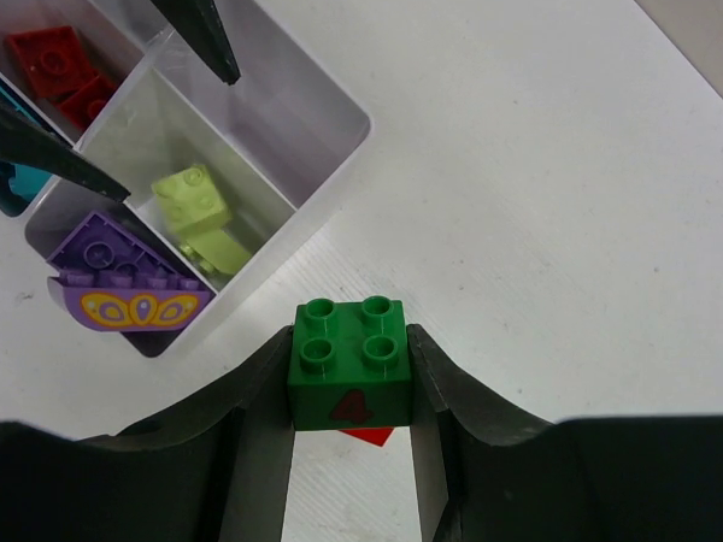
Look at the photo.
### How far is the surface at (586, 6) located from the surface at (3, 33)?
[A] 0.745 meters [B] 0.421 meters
B

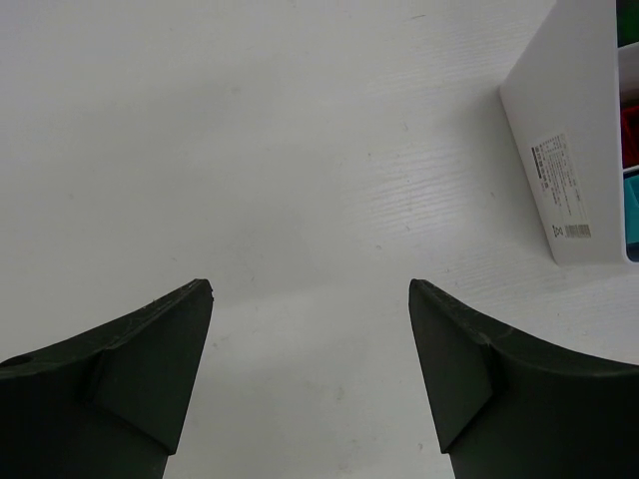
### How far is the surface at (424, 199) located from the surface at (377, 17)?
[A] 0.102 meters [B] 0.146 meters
B

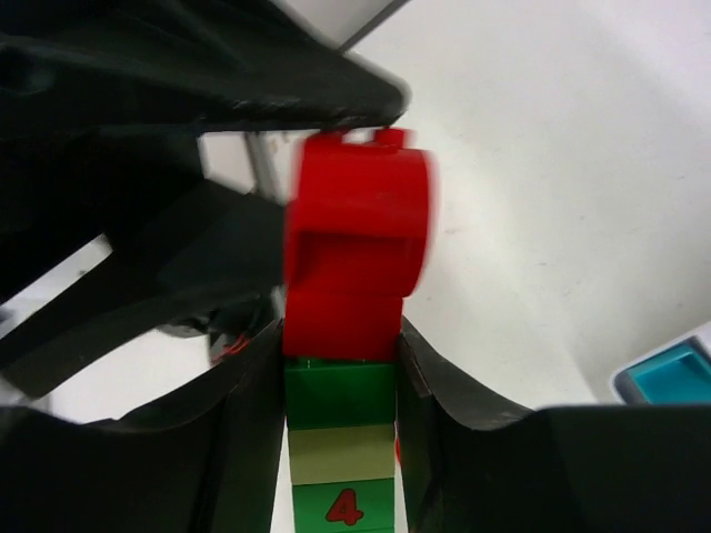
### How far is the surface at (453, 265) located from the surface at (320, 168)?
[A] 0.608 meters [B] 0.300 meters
B

